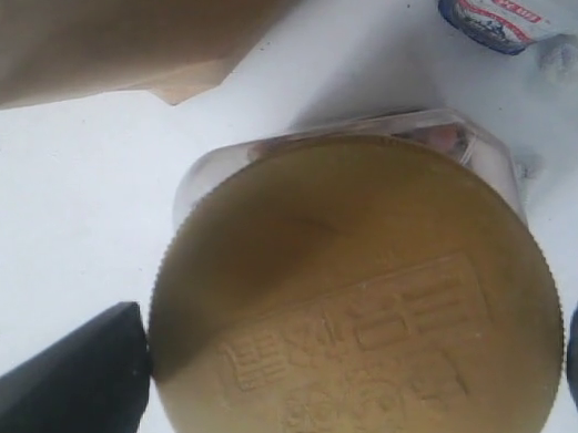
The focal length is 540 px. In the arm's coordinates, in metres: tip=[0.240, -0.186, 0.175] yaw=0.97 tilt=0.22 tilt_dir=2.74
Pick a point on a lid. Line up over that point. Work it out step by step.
Lid: pixel (355, 329)
Where the gripper would land: (359, 339)
Gap right in the picture ≈ -0.001 m
Gap up in the picture ≈ 0.007 m
Picture right, in the arm's axes = (cos(yaw), sin(yaw)) = (cos(0.97), sin(0.97)) = (0.565, 0.825)
Picture up, in the arm's axes = (-sin(yaw), cos(yaw)) = (-0.825, 0.565)
Move = gap right * picture right + gap up * picture up = -0.001 * (0.565, 0.825) + 0.007 * (-0.825, 0.565) = (-0.006, 0.003) m
Goal = tip + move = (0.240, -0.186) + (-0.006, 0.003) = (0.234, -0.183) m
Length of the move = sqrt((-0.006)^2 + 0.003^2) = 0.007 m
Already lined up (within 0.02 m)? 0.007 < 0.02, so yes
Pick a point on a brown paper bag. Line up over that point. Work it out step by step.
Brown paper bag: pixel (93, 22)
Where the gripper would land: (359, 339)
Gap right in the picture ≈ -0.066 m
Gap up in the picture ≈ 0.071 m
Picture right, in the arm's axes = (cos(yaw), sin(yaw)) = (cos(0.97), sin(0.97)) = (0.565, 0.825)
Picture up, in the arm's axes = (-sin(yaw), cos(yaw)) = (-0.825, 0.565)
Move = gap right * picture right + gap up * picture up = -0.066 * (0.565, 0.825) + 0.071 * (-0.825, 0.565) = (-0.096, -0.014) m
Goal = tip + move = (0.240, -0.186) + (-0.096, -0.014) = (0.144, -0.200) m
Length of the move = sqrt((-0.096)^2 + (-0.014)^2) = 0.097 m
Already lined up (within 0.02 m)? 0.097 >= 0.02, so no
